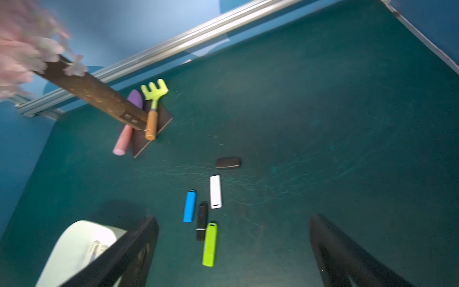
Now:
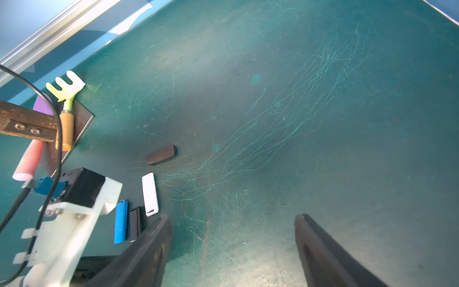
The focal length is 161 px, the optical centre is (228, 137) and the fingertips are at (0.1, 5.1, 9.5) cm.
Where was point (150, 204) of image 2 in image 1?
[215, 199]
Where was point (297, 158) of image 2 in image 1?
[344, 196]
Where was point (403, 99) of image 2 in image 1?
[447, 172]
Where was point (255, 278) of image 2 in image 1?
[297, 280]
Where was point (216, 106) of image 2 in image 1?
[278, 136]
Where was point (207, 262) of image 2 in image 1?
[258, 257]
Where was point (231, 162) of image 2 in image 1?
[286, 185]
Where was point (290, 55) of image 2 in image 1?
[348, 110]
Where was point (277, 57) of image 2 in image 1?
[336, 109]
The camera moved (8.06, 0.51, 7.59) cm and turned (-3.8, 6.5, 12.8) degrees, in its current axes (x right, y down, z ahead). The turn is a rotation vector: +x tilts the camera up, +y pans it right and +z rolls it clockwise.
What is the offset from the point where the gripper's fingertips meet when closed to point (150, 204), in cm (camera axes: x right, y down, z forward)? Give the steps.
Match in image 1: (215, 199)
Lens distortion: small
Corrected for the turn = (215, 199) rotated by (3.8, -6.5, -12.8) degrees = (210, 191)
Parallax in x = 210 − 150 = 60 px
Pixels from centre = 210 − 228 = -18 px
Depth = (focal length × move right − pixels from centre × move ahead) / parallax = (161 × 8.06 − (-18) × 7.59) / 60 = (1297.66 − (-136.62)) / 60 = 1434.28 / 60 = 23.9 cm
Right of the camera ≈ -11.8 cm
Down from the camera ≈ 9.3 cm
Offset = (right, down, depth) − fingertips = (-11.8, 9.3, 23.9) − (0.1, 5.1, 9.5) = (-11.9, 4.2, 14.4) cm
Between the fingers? no
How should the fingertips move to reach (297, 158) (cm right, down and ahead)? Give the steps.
Match in image 1: (344, 196)
Lens distortion: small
Corrected for the turn = (344, 196) rotated by (3.8, -6.5, -12.8) degrees = (325, 158)
Parallax in x = 325 − 297 = 28 px
Pixels from centre = 325 − 228 = 97 px
Depth = (focal length × move right − pixels from centre × move ahead) / parallax = (161 × 8.06 − 97 × 7.59) / 28 = (1297.66 − 736.23) / 28 = 561.43 / 28 = 20.1 cm
Right of the camera = (x − centre x) × depth / focal length = (297 − 228) × 20.1 / 161 = 8.6 cm
Down from the camera = (y − centre y) × depth / focal length = (158 − 137) × 20.1 / 161 = 2.6 cm
Offset = (right, down, depth) − fingertips = (8.6, 2.6, 20.1) − (0.1, 5.1, 9.5) = (8.5, -2.5, 10.6) cm
Between the fingers? no
